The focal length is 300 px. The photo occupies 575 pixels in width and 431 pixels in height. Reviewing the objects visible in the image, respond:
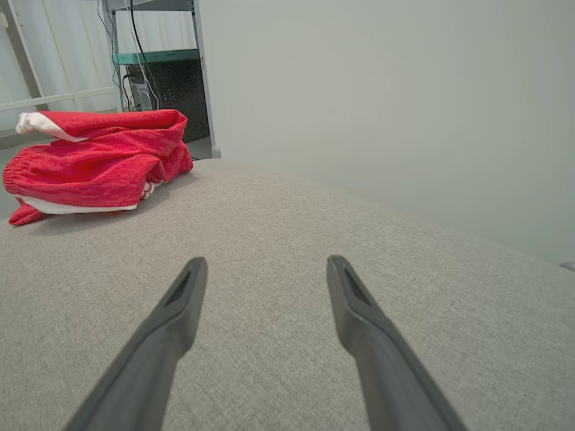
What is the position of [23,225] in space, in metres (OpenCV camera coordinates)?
(-0.330, 0.012, 0.336)

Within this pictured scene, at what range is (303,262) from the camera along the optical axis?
0.855 feet

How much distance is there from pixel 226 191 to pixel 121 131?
146 millimetres

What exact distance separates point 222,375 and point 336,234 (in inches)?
7.18

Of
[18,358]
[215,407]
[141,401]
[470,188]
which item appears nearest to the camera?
[141,401]

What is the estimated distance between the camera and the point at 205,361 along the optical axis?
17.2cm

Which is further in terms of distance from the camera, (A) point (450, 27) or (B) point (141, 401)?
(A) point (450, 27)

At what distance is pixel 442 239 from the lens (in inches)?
12.38

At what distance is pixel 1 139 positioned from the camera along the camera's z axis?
1.436 m

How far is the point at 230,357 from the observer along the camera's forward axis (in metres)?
0.175

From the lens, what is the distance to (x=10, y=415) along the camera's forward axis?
145mm

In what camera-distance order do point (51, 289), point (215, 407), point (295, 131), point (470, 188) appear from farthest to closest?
point (295, 131)
point (470, 188)
point (51, 289)
point (215, 407)

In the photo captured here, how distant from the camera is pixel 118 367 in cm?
5.9

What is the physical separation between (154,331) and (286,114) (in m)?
0.739

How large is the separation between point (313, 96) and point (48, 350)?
66.3 cm

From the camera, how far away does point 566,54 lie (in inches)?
16.82

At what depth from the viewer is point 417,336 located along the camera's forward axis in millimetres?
193

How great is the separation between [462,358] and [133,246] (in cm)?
28.6

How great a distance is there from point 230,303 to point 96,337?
0.096 meters

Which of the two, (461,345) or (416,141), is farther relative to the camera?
(416,141)

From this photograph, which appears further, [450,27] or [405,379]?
[450,27]

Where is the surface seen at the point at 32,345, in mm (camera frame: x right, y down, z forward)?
(-181, 92, 184)

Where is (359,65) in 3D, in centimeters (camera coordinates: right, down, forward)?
(13.8, -29.0, 60.6)
